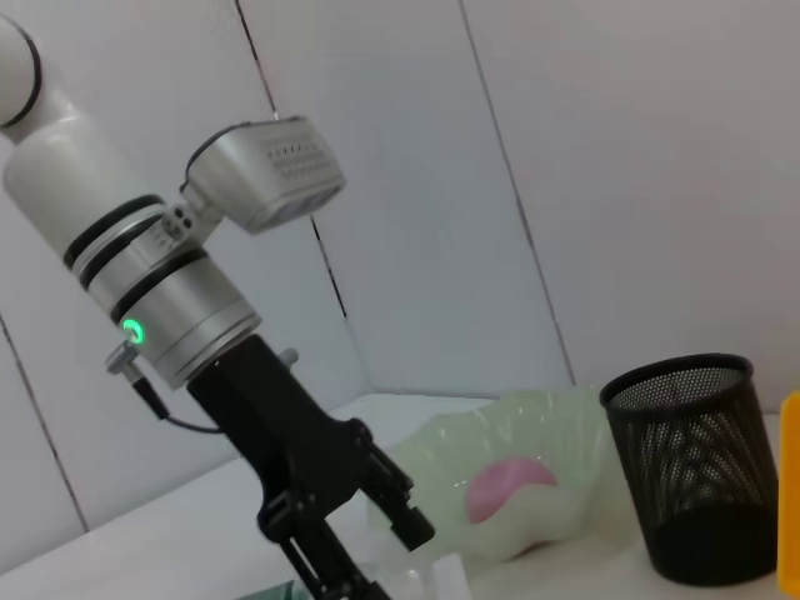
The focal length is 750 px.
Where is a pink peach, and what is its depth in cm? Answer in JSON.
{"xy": [511, 485], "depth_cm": 51.5}
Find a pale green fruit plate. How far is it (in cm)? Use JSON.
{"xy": [561, 433], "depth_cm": 62.3}
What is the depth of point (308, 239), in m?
1.06
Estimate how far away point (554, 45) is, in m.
0.64
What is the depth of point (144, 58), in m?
0.95
